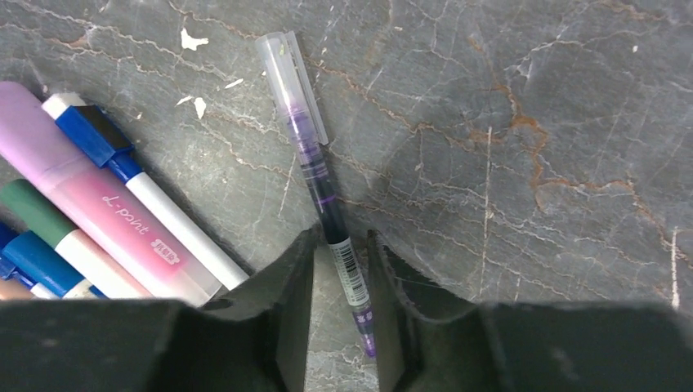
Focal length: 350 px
<question>Compute the norm of the vector from the purple pen near column 315, row 175 to point column 351, row 242.</question>
<answer>Close to 3.5 cm.</answer>
<question>Distance of the purple pen near column 315, row 175 from the lens?</question>
<answer>The purple pen near column 315, row 175 sits about 13.9 cm away.</answer>
<question>distance point column 632, row 179 and point column 277, row 220</question>
<answer>Roughly 14.6 cm.</answer>
<question>how far away is point column 502, row 284 from the camera in this shot</question>
<answer>Approximately 15.5 cm.</answer>
<question>Looking at this photo, what's the depth of point column 110, row 37?</question>
<answer>13.8 cm or so.</answer>
<question>Say how far point column 110, row 37 is from point column 188, row 255.</question>
<answer>roughly 9.2 cm</answer>
<question>How far into the scene is point column 181, row 111, counting from the camera?</question>
<answer>Somewhere near 14.4 cm.</answer>
